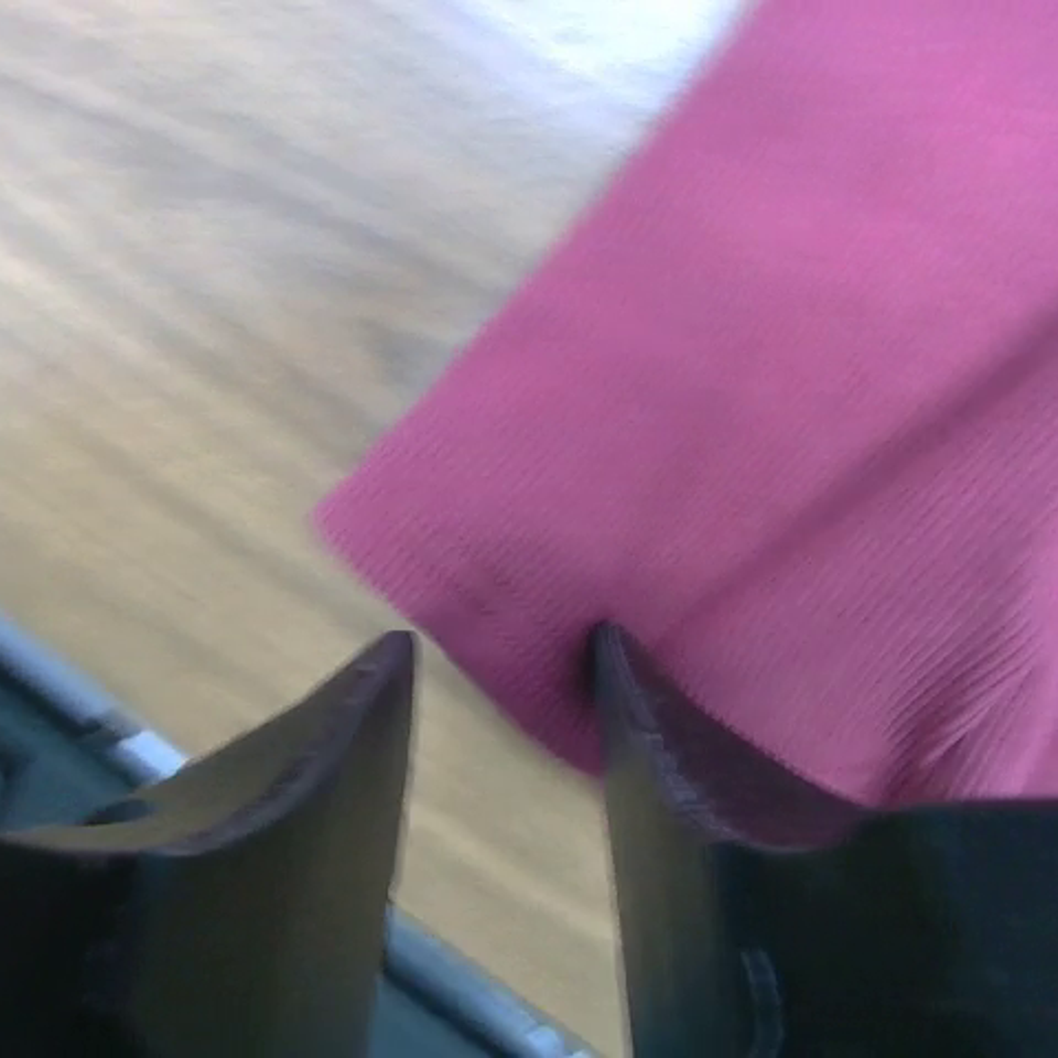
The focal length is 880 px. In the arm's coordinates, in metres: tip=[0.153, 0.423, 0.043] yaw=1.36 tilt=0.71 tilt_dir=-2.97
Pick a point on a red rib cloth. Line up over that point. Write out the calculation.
Red rib cloth: at (854, 417)
Spot straight below the gripper: (522, 627)
Gap right in the picture ≈ 0.054 m
Gap up in the picture ≈ 0.039 m
Picture right, in the arm's axes = (cos(yaw), sin(yaw)) = (cos(1.36), sin(1.36)) = (0.209, 0.978)
Picture up, in the arm's axes = (-sin(yaw), cos(yaw)) = (-0.978, 0.209)
Move = gap right × picture right + gap up × picture up = 0.054 × (0.209, 0.978) + 0.039 × (-0.978, 0.209) = (-0.027, 0.061) m
New position = tip + move = (0.153, 0.423) + (-0.027, 0.061) = (0.126, 0.484) m
Length of the move = √((-0.027)² + 0.061²) = 0.067 m
Lined up already (within 0.02 m)? 0.067 ≥ 0.02, so no
